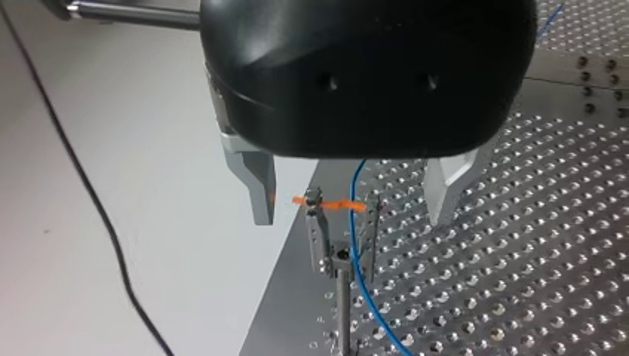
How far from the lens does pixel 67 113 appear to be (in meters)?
1.614

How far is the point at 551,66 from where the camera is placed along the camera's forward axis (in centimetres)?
52.7

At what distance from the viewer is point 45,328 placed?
106.4 cm

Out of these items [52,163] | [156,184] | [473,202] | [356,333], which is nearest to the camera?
[356,333]

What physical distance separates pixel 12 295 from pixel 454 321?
46.74 inches

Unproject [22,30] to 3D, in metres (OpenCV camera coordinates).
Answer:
(-1.355, -0.739, 2.057)

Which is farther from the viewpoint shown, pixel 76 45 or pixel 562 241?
pixel 76 45

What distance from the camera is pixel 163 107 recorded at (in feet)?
5.251

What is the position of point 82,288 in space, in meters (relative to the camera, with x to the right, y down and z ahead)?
(-0.591, 0.241, 1.128)

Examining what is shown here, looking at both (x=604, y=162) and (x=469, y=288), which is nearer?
(x=469, y=288)

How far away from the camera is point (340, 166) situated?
0.438 meters

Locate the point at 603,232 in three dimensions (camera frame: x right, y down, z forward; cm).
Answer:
(23.3, 3.3, 37.1)

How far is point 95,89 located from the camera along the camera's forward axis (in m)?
1.712

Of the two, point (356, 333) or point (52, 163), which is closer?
point (356, 333)

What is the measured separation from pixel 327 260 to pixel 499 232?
209mm

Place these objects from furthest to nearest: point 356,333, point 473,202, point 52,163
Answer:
point 52,163
point 473,202
point 356,333

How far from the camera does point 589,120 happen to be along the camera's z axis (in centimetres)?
46.2

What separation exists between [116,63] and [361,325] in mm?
1836

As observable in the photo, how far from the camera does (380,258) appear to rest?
1.202 feet

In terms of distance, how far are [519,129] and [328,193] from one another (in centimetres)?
20.9

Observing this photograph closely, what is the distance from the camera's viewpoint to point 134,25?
6.647ft

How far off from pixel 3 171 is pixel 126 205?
0.544 metres
